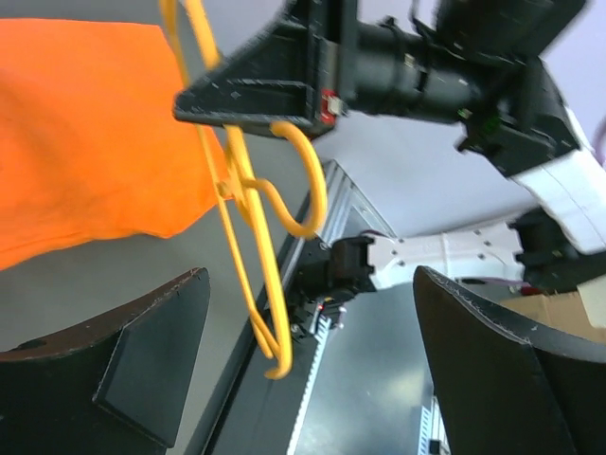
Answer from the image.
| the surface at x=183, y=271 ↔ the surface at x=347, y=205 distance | 427mm. |
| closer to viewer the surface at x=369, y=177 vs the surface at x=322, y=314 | The surface at x=322, y=314. |
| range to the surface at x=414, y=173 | 803mm. |
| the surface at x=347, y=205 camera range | 809mm. |
